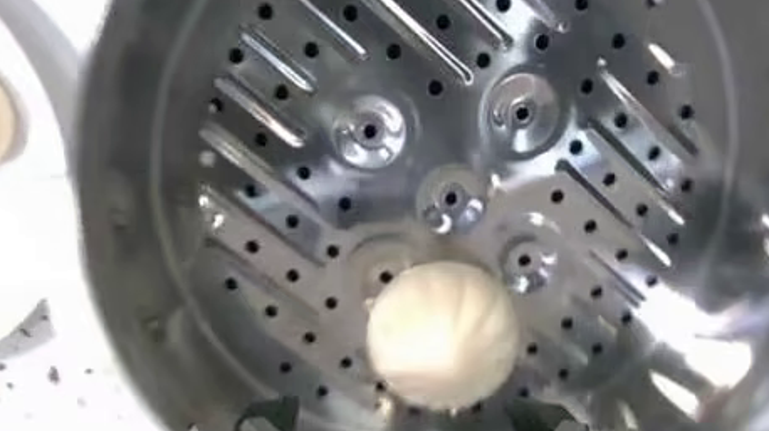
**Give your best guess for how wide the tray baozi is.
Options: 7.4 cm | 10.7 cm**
7.4 cm

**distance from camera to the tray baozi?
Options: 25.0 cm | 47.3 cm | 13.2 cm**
25.0 cm

